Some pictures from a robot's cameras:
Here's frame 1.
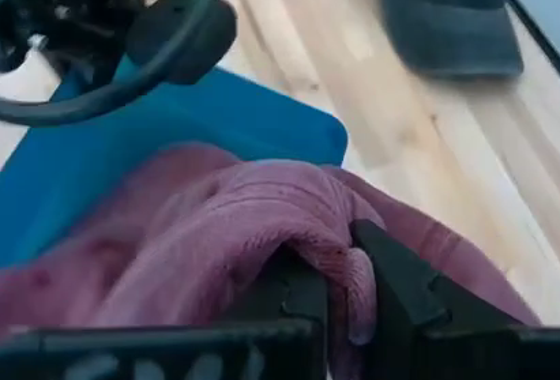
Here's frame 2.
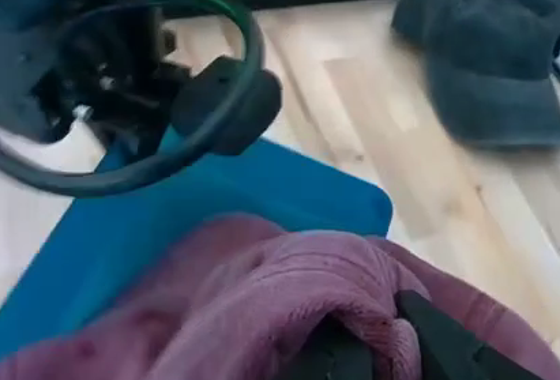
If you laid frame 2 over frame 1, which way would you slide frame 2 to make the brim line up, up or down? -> up
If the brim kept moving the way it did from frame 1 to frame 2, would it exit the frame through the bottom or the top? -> the bottom
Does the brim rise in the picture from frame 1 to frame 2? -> no
